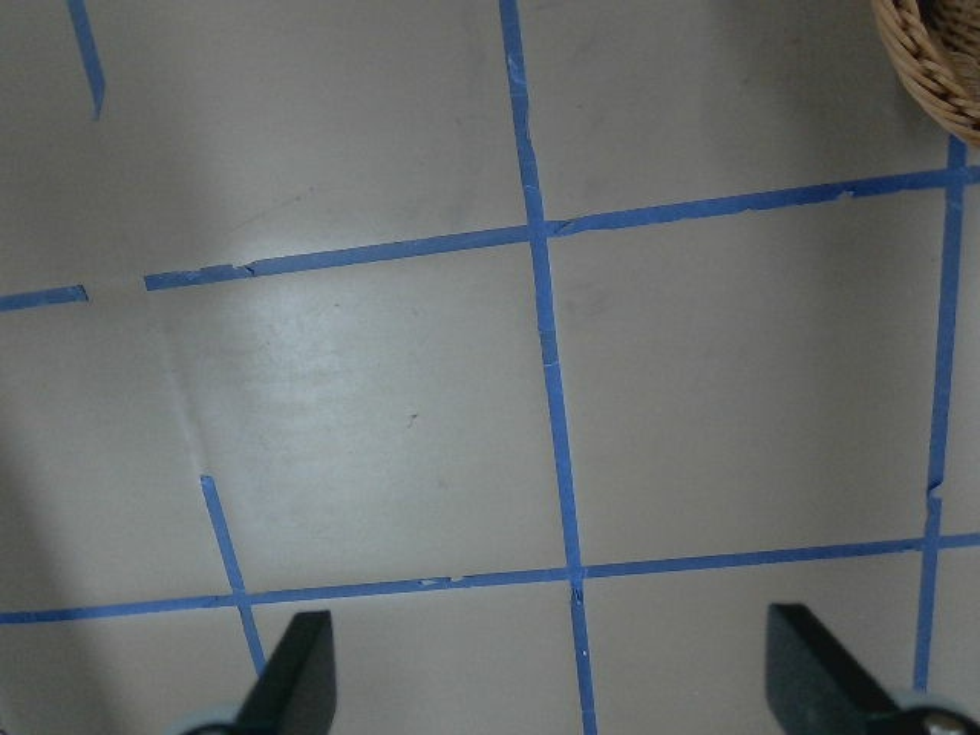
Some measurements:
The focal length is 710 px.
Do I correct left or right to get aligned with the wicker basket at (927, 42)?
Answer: Compared with the jaws, the wicker basket at (927, 42) is off to the right.
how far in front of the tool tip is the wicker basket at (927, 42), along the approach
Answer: The wicker basket at (927, 42) lies ahead of the gripper tips, along the gripper axis, by 0.179 m.
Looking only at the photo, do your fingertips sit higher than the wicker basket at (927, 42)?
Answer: No.
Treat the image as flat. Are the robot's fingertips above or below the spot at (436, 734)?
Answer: In the image, the robot's fingertips are above the spot at (436, 734).
